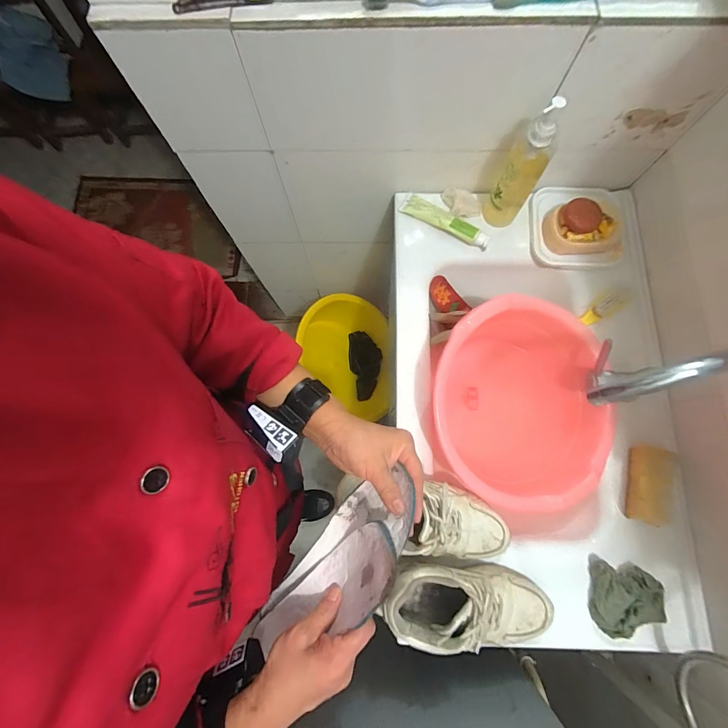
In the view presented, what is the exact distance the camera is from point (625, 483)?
0.60 m

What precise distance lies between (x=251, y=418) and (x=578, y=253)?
66.8 centimetres

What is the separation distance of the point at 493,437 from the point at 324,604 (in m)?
0.44

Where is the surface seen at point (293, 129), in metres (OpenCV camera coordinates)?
(-0.120, -0.399, 0.603)

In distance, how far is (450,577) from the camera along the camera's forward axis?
1.561 ft

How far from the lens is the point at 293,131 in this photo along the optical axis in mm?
606

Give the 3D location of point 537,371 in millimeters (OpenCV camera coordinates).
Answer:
(335, 15, 685)

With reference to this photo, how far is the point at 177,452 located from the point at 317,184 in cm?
66.2

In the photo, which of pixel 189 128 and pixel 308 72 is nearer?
pixel 308 72

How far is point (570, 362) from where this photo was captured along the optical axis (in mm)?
658

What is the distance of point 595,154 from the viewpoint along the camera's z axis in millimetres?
640

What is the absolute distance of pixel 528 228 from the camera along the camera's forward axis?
2.372 feet

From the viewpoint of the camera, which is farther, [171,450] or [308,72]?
[308,72]

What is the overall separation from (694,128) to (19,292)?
89.3 cm

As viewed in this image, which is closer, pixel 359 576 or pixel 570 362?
pixel 359 576

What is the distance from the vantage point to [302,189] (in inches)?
29.48

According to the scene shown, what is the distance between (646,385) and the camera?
36.5 centimetres

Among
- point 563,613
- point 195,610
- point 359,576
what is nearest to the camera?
point 195,610

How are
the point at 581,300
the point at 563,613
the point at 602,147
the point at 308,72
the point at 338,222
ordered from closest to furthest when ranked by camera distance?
the point at 308,72
the point at 563,613
the point at 602,147
the point at 581,300
the point at 338,222

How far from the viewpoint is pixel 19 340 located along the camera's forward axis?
169 millimetres

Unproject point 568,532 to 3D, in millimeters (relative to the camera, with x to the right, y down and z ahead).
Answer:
(347, 286, 601)

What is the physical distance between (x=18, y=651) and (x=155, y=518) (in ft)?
0.25

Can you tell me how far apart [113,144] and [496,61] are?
1.98 metres
